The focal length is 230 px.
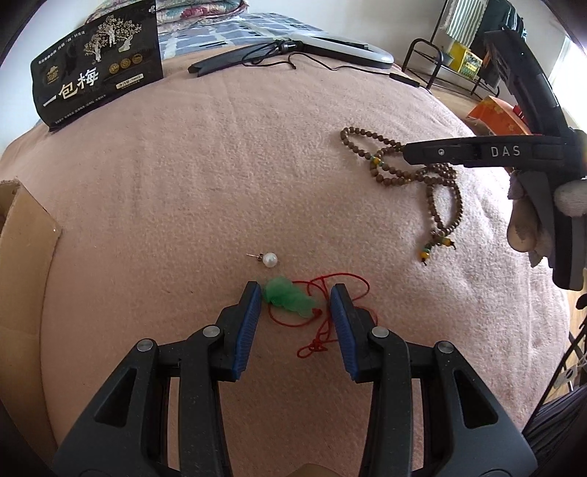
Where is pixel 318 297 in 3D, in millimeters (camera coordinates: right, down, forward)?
(13, 37, 123)

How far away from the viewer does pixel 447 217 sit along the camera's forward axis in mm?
167

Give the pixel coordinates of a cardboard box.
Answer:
[22, 264]

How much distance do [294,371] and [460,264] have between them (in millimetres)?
152

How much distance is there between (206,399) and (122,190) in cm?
16.9

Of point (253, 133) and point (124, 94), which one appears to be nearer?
point (253, 133)

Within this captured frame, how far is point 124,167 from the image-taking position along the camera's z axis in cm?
15.4

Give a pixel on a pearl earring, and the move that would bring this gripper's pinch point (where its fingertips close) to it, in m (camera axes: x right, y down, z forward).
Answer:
(269, 258), offset (-0.014, -0.020, -0.004)

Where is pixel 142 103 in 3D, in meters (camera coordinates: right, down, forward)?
(-0.195, -0.165, 0.208)

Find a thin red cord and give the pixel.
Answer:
(328, 322)

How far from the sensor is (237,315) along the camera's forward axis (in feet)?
0.29

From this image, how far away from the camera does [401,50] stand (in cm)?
134.3

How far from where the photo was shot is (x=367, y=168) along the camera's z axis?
7.12 inches

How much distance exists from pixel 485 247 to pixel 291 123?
0.740 ft

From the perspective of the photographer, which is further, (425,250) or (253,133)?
(253,133)

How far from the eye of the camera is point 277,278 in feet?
0.41

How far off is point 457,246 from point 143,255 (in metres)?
0.24

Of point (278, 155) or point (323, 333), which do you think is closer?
point (323, 333)

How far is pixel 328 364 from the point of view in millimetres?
105

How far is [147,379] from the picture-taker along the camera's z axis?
0.155ft

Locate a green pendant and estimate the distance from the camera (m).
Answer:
(289, 298), 0.118 m
